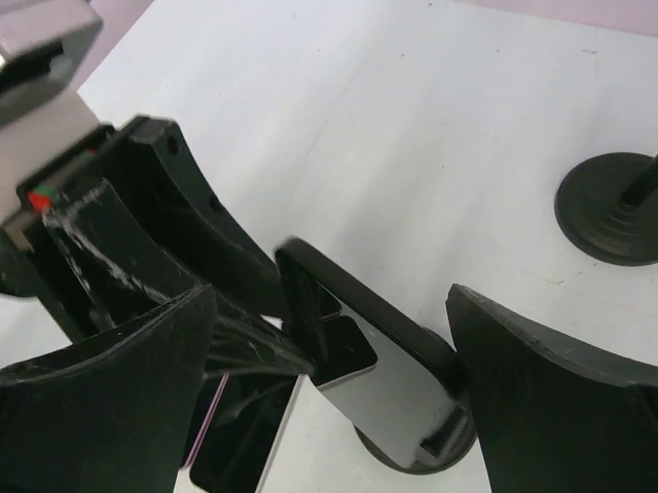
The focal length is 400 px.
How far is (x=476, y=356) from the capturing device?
12.1 cm

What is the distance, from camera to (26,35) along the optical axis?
0.102 m

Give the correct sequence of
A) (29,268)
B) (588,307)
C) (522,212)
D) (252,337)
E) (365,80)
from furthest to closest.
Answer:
(365,80) → (522,212) → (588,307) → (252,337) → (29,268)

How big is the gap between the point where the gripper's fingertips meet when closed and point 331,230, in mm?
287

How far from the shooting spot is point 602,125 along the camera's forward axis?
0.403 meters

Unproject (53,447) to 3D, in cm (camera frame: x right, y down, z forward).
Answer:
(-4.6, 3.3, 6.5)

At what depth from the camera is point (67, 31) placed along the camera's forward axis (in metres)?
0.107

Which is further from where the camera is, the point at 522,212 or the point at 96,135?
the point at 522,212

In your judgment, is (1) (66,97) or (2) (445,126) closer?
(1) (66,97)

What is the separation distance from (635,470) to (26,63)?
0.156 meters

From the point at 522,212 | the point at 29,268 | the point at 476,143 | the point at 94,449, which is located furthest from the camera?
the point at 476,143

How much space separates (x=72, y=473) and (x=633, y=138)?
0.492 m

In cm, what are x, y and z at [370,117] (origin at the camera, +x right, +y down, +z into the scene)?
(4.4, -15.7, 47.8)

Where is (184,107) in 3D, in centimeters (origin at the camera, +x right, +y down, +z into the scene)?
(-21.0, -20.1, 56.4)

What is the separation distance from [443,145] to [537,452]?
396mm

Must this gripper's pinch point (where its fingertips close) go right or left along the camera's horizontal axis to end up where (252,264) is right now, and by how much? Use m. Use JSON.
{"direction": "left", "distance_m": 0.037}

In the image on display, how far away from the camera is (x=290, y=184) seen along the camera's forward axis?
470mm

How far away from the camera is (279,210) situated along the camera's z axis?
1.512ft

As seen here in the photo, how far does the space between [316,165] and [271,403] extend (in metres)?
0.263

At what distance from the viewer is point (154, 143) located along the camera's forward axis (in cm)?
15.7

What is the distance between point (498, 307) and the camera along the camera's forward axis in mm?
118

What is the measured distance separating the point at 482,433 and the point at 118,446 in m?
0.096

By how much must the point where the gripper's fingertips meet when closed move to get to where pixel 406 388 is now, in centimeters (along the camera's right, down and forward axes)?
(2.9, 3.5, 0.0)

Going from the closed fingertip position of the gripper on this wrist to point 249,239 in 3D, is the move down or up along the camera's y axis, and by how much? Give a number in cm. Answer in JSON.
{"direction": "up", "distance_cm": 2.1}

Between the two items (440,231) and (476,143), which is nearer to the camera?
(440,231)

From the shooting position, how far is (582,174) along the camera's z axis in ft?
1.247

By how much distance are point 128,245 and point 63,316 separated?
4.3 centimetres
